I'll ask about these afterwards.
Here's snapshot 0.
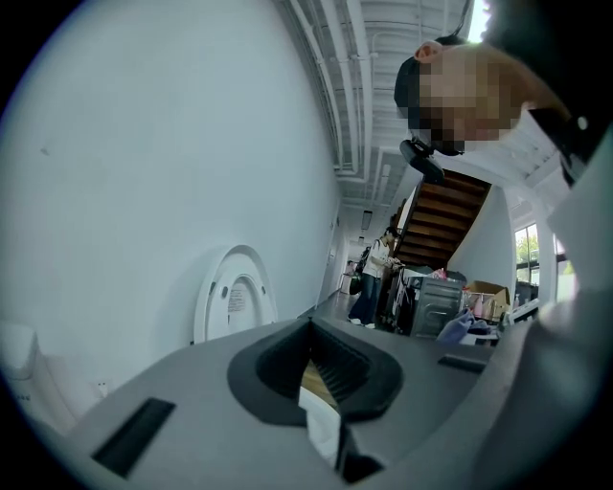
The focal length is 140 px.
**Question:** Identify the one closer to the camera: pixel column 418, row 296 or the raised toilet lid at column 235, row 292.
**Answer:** Closer: the raised toilet lid at column 235, row 292

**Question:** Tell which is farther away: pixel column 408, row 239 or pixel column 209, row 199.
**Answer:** Pixel column 408, row 239 sits farther back.

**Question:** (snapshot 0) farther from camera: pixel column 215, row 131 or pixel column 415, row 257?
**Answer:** Pixel column 415, row 257 is further away.

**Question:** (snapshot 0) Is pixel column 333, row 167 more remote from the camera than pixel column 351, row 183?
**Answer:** No

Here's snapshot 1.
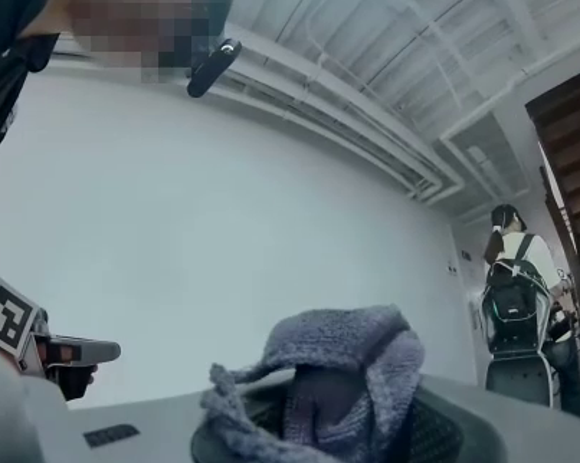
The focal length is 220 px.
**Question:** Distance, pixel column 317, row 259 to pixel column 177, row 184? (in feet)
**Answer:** 2.7 ft or so.

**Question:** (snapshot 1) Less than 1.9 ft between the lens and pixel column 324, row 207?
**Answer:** No

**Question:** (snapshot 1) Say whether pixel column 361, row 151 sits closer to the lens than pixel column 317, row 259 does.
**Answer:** No

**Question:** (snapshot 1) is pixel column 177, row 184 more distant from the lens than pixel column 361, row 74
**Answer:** No

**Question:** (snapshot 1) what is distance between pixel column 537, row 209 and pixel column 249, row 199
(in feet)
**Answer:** Straight line: 11.9 ft.

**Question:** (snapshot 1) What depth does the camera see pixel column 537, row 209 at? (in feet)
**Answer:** Pixel column 537, row 209 sits about 5.9 ft away.

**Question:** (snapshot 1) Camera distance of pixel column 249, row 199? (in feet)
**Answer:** Its depth is about 4.0 ft.

